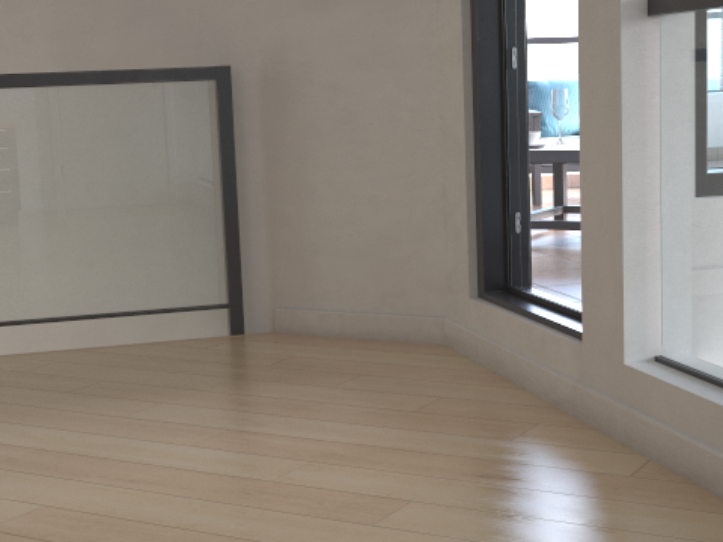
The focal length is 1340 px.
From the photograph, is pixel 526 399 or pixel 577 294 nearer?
pixel 526 399

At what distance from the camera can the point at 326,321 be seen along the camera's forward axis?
4.92 m

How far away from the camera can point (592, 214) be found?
3.45 metres

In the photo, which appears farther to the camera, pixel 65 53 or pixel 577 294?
pixel 65 53

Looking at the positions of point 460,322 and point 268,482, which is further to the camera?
point 460,322

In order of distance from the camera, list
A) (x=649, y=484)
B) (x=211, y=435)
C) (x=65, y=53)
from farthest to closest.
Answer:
(x=65, y=53) → (x=211, y=435) → (x=649, y=484)

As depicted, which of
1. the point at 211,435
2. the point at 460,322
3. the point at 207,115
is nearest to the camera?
the point at 211,435

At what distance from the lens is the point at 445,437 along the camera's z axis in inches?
136

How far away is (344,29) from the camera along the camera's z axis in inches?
186

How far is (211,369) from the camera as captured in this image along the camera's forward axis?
174 inches

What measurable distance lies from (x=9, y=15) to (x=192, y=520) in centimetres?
326

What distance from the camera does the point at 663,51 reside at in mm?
3218

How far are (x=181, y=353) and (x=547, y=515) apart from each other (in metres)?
2.18

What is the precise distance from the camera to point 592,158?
343cm

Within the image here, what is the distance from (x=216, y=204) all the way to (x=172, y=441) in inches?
68.7

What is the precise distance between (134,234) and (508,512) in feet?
8.02

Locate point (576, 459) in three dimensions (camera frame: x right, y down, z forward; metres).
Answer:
(0.52, 0.46, 3.22)

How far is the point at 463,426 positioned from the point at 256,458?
0.58 m

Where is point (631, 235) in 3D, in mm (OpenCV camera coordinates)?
(666, -87, 3297)

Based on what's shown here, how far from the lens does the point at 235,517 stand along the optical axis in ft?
9.45

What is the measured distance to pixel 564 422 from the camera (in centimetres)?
357

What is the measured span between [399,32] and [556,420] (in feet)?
5.41

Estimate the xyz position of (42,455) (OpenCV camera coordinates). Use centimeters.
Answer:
(-82, 48, 344)
